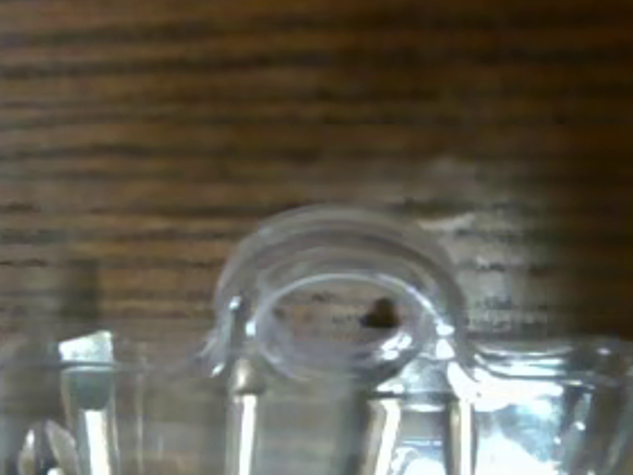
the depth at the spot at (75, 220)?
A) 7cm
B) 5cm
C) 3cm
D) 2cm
A
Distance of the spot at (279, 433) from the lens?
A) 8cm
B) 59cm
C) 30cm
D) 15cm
A
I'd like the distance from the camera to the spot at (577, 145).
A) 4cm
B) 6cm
B
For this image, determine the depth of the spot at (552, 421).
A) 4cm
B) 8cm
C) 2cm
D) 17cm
B
